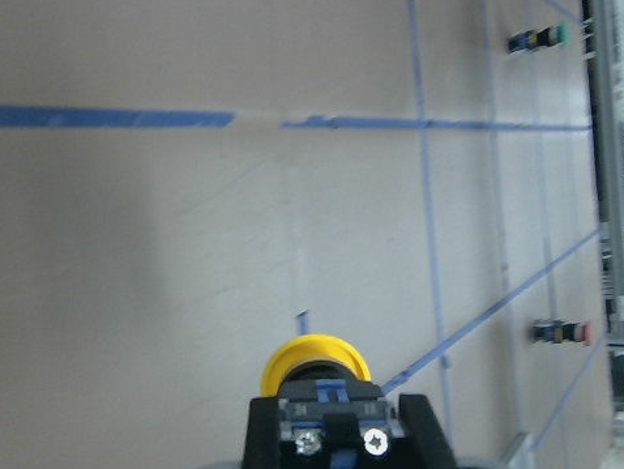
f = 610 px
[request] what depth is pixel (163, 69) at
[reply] 35.6cm
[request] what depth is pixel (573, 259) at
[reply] 122.5cm
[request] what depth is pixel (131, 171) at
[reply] 33.3cm
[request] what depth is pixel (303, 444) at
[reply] 13.0cm
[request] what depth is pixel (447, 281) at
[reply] 69.1cm
